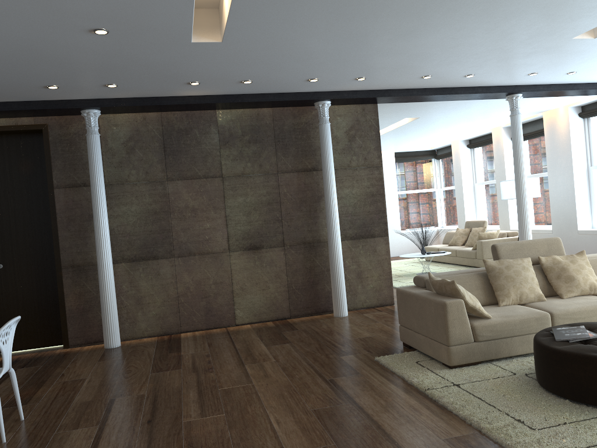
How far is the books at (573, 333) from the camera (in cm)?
375.6
